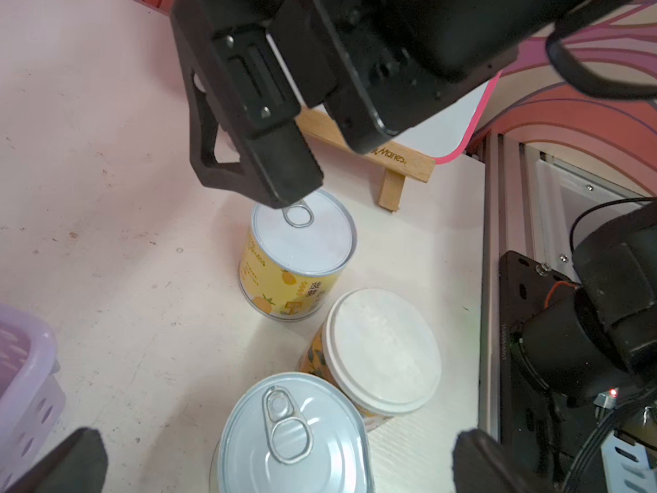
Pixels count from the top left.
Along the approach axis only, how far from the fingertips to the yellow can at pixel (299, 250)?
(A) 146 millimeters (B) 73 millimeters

A

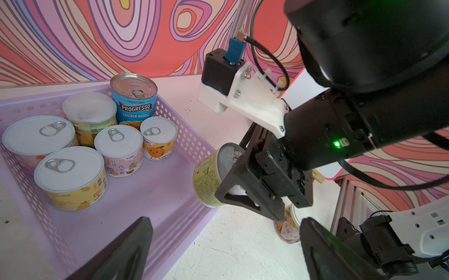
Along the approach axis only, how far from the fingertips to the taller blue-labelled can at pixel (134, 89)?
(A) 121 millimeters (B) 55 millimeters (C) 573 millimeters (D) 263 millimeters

D

